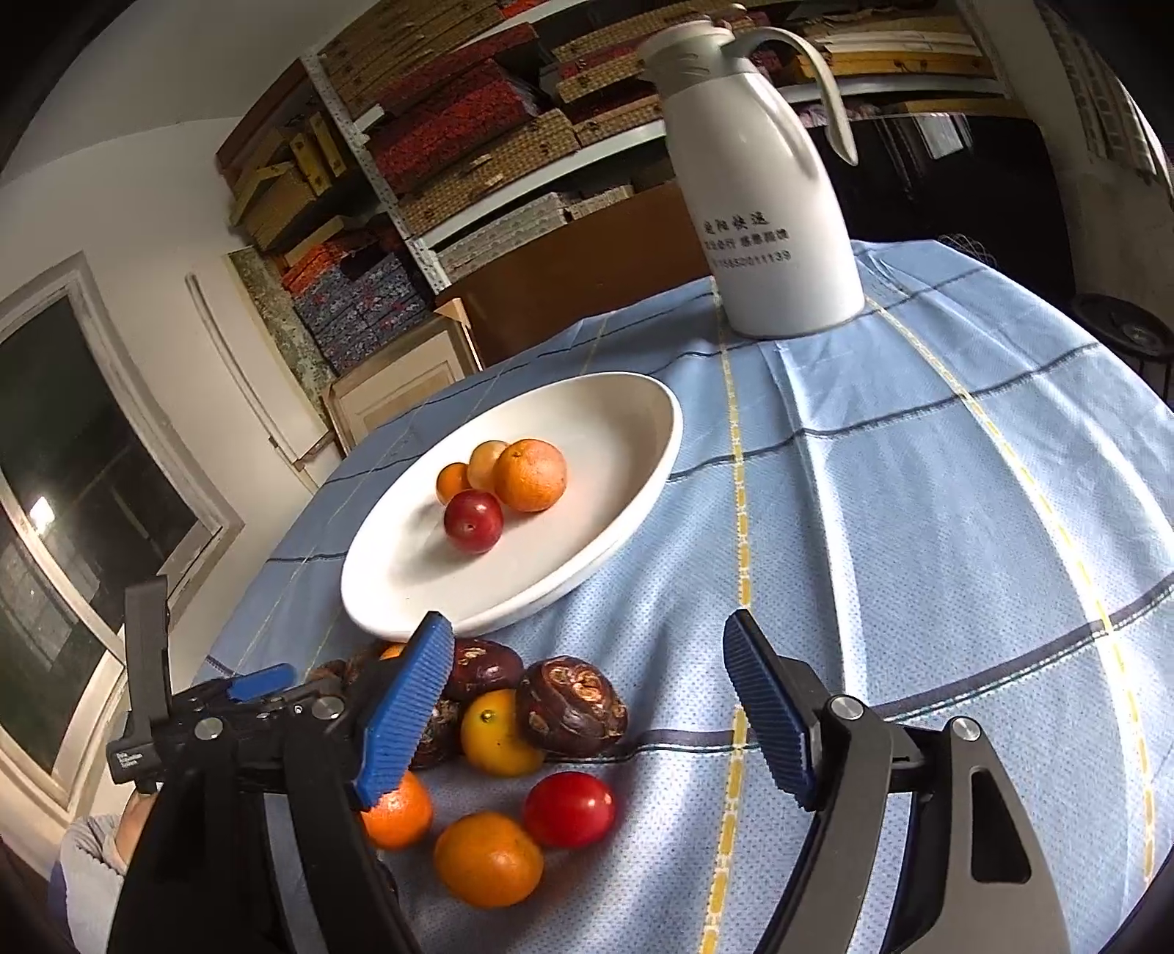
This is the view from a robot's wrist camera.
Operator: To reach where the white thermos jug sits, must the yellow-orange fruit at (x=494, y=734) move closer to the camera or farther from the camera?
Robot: farther
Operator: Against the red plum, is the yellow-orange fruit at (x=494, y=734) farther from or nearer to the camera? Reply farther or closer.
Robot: closer
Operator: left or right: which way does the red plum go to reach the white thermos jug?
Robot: right
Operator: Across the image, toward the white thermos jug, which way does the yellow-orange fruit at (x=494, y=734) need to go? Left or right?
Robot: right
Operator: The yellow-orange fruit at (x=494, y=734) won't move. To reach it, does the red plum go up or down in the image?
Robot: down
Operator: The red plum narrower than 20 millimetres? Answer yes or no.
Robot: no
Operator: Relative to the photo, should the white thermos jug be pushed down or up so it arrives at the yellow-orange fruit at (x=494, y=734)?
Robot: down
